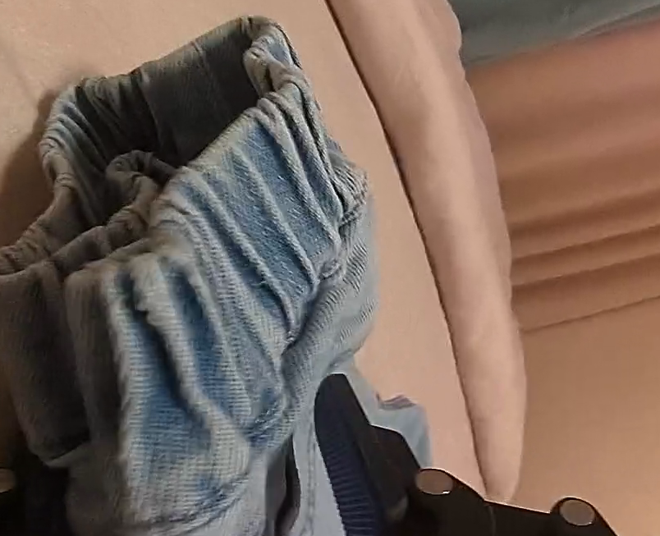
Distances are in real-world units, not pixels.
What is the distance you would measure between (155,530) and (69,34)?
0.132 m

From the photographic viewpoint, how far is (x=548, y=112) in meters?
1.178

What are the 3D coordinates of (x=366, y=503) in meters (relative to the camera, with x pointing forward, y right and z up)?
(0.079, 0.008, -0.039)

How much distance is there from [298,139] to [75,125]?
5.5 centimetres

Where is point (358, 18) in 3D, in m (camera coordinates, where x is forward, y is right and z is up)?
(0.454, 0.037, 0.242)

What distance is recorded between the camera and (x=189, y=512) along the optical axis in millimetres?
72

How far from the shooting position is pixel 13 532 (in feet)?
0.200

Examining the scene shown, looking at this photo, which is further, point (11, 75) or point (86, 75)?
point (86, 75)

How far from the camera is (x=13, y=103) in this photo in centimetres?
9.9

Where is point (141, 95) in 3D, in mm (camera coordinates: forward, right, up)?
(104, -42, 40)

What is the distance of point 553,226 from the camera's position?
1359mm

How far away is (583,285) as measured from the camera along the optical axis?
1426mm

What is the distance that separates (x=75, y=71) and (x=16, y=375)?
9.4cm

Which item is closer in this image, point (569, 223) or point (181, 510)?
point (181, 510)

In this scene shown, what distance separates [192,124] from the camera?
0.106 metres

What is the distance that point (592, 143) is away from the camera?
1.184 metres

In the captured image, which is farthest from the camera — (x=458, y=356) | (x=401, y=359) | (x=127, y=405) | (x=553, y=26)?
(x=553, y=26)

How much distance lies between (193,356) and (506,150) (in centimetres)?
134.6

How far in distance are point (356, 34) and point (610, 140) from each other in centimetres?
100.9

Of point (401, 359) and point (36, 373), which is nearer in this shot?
point (36, 373)

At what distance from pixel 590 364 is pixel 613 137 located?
25.12 inches

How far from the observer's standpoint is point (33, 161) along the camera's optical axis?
0.337ft

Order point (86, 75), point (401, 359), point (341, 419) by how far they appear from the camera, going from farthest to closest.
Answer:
point (401, 359) > point (86, 75) > point (341, 419)
